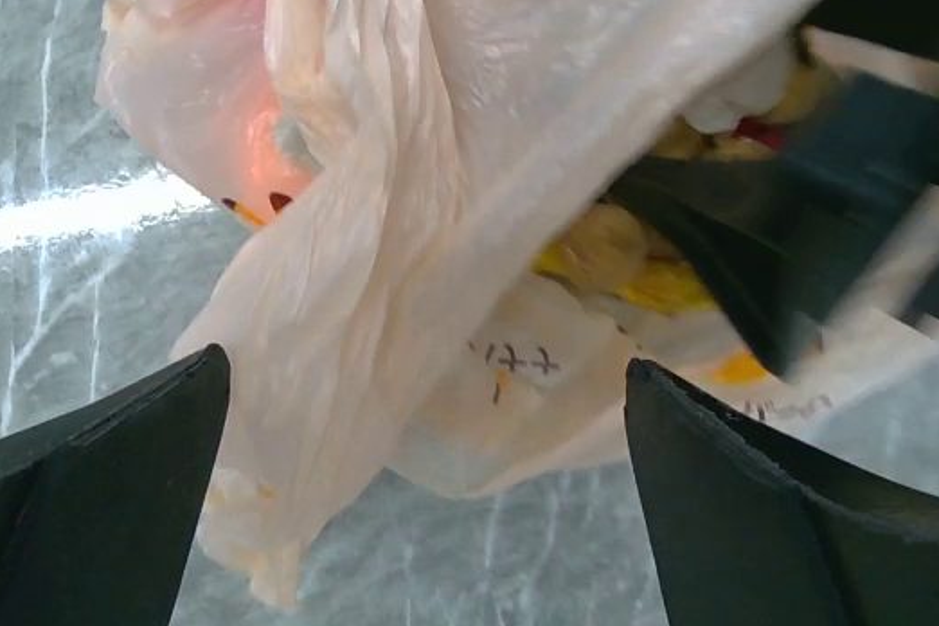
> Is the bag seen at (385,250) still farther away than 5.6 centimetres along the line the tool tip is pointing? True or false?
false
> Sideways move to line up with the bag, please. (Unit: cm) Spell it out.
one centimetre to the left
